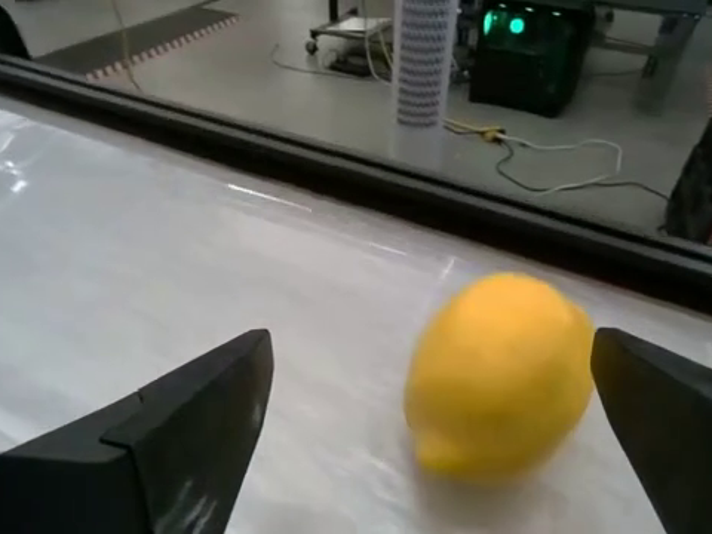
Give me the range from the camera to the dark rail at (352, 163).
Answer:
25.6 cm
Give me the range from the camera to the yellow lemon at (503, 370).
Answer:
12.3 cm
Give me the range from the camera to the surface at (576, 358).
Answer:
13.4 cm
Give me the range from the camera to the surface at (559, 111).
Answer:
234.9 cm
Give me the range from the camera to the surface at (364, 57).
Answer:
296.5 cm
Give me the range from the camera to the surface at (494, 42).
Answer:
238.0 cm
